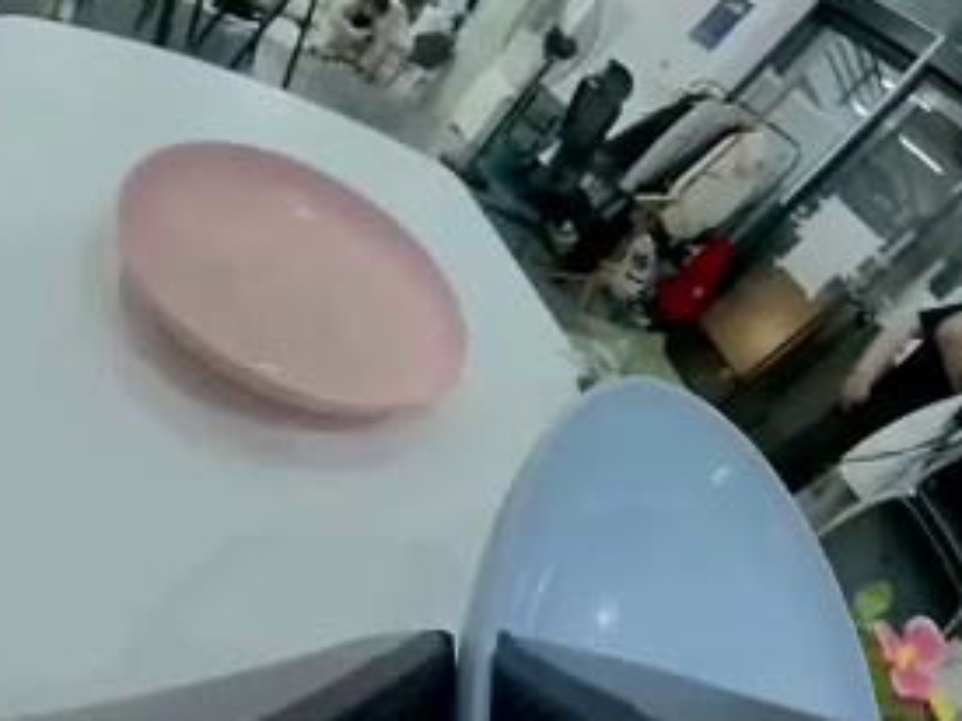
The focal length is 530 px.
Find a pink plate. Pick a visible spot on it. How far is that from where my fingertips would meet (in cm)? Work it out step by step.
Where the fingertips would meet: at (438, 627), depth ≈ 10.7 cm
Pink plate: at (288, 281), depth ≈ 34.9 cm
Forward = object depth − fingertip depth = 34.9 − 10.7 = 24.2 cm
Right of the fingertips ≈ -11.8 cm
Down from the fingertips ≈ -11.9 cm
Total distance = √(forward² + right² + down²) = √(24.2² + (-11.8)² + (-11.9)²) = 29.4 cm
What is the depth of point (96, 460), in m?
0.206
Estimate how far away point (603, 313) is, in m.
3.518
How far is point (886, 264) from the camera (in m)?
2.753
